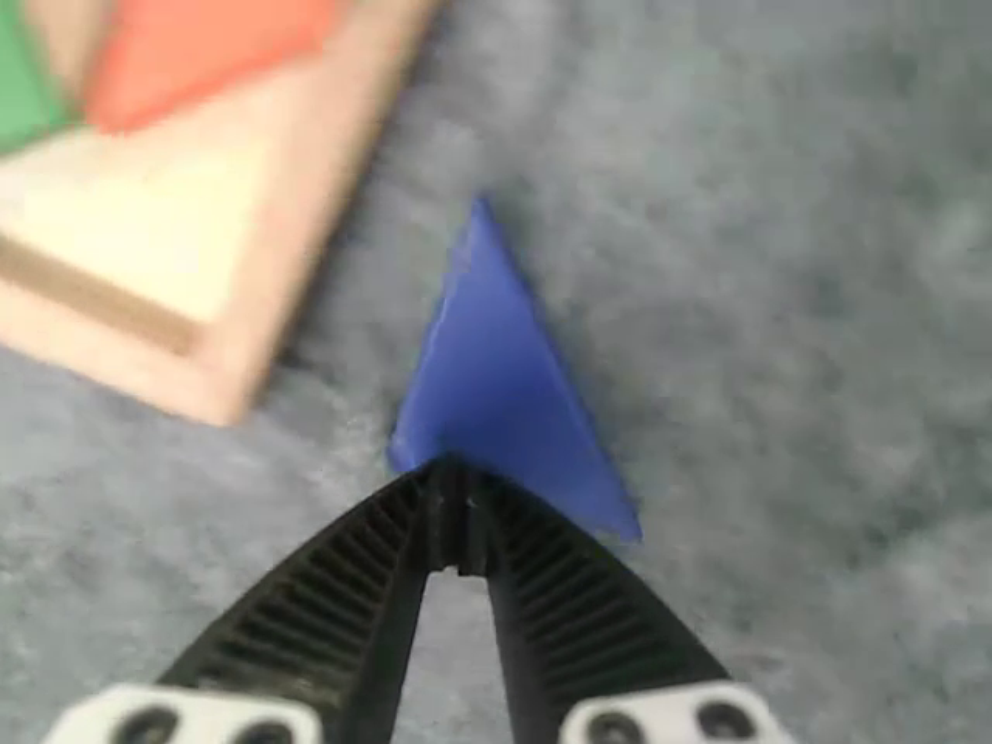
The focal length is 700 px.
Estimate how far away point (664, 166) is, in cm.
11.0
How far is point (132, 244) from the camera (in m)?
0.11
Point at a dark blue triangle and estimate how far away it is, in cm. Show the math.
Pixel: (504, 389)
Endpoints: (387, 449), (565, 365)
Size in the image = sqrt((565 - 387)^2 + (449 - 365)^2) = 197 px
Actual size: about 3.5 cm
Distance = focal length * actual size / size in the image = 700 * 3.5 / 197 = 12.4 cm
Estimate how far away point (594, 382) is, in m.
0.12
